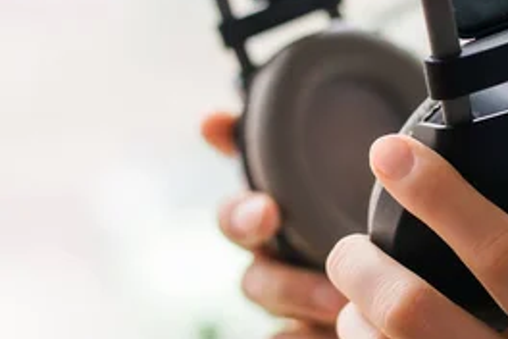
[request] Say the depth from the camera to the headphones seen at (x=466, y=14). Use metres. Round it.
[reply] 0.53
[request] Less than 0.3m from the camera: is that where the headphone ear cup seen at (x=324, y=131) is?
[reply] Nope.
